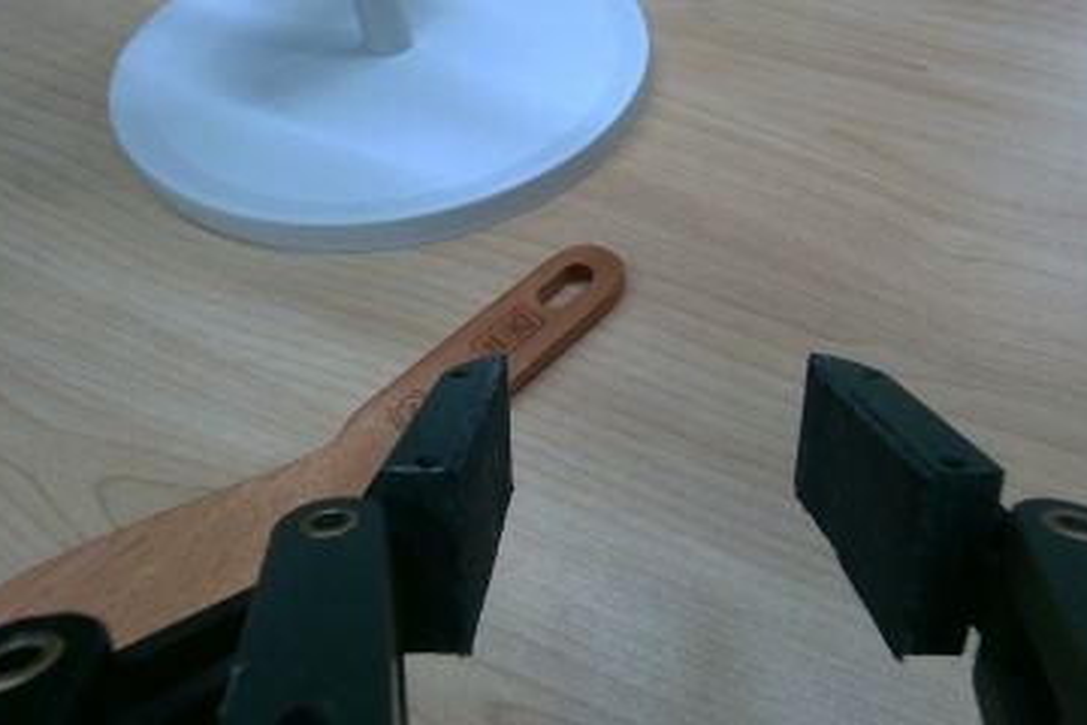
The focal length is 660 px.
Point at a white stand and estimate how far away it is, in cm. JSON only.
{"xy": [336, 128], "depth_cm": 23.3}
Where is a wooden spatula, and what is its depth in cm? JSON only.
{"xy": [176, 563], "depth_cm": 14.9}
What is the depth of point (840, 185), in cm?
23.0
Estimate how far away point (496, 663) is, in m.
0.143
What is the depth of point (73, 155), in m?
0.239
